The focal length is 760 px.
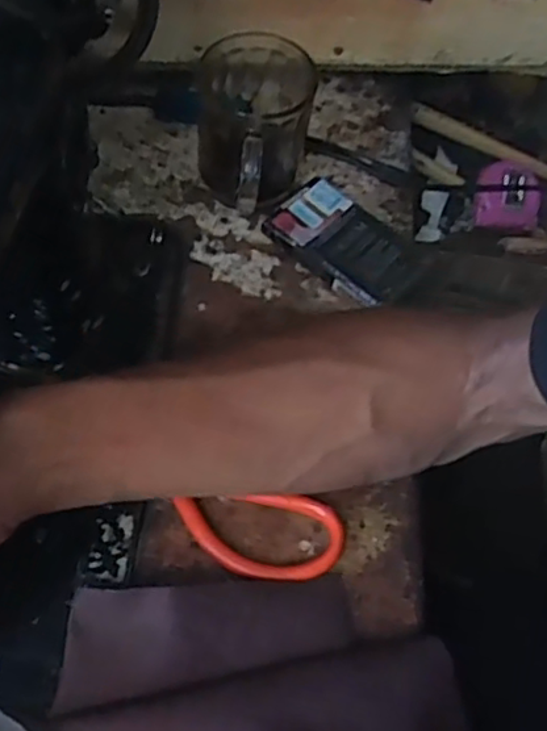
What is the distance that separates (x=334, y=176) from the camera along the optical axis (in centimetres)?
53.6

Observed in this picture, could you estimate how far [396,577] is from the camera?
1.308 ft

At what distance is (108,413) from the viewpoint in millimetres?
327

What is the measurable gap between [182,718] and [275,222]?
0.298 m

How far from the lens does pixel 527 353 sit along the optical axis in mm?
355

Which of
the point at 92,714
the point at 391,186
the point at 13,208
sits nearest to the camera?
the point at 13,208

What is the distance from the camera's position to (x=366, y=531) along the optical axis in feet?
1.343

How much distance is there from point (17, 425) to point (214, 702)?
15.4 cm

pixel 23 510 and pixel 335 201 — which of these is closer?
pixel 23 510

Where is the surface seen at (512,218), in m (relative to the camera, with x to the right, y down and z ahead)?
(0.198, -0.122, 0.652)

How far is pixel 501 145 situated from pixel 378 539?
1.284 feet

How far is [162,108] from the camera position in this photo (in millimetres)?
535

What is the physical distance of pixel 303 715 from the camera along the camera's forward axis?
0.337 m

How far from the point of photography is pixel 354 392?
1.176ft

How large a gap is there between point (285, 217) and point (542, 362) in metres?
0.209

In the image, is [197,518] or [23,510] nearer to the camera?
[23,510]

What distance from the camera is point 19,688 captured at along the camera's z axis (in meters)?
0.355

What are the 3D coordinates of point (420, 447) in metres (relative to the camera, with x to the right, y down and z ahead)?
(0.073, 0.041, 0.384)

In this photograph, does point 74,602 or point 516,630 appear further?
point 516,630

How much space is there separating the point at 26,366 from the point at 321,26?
308mm

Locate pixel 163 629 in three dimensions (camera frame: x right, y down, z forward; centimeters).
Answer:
(-5.3, 12.6, 35.6)

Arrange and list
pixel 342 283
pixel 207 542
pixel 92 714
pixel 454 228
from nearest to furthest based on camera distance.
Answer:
pixel 92 714, pixel 207 542, pixel 342 283, pixel 454 228

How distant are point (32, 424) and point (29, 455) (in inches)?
0.53
